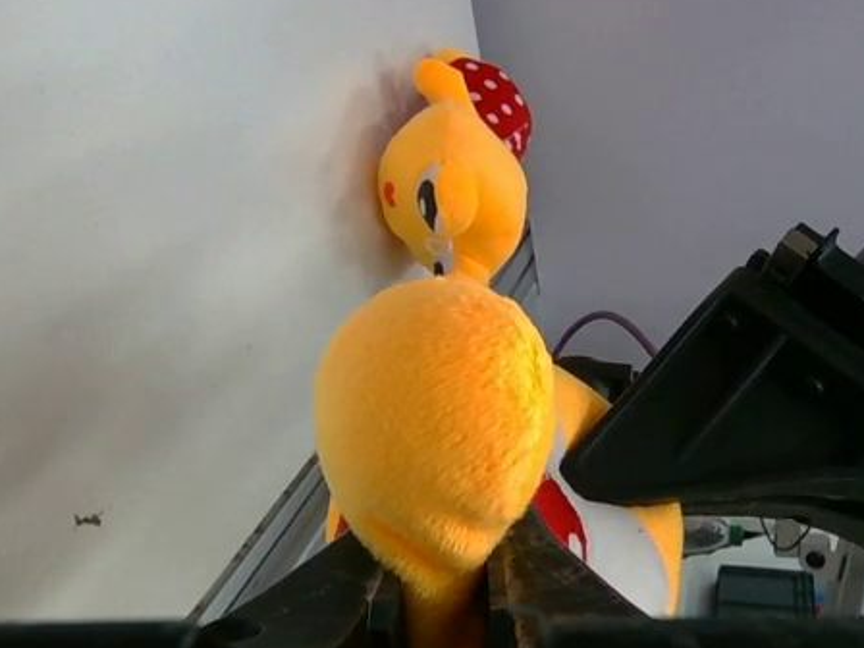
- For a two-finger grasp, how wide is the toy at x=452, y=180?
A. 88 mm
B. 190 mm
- A. 88 mm
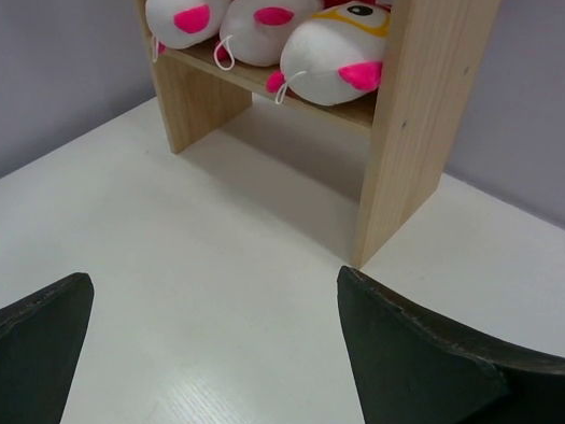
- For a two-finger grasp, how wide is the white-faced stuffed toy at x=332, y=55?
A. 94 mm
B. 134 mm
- A. 94 mm
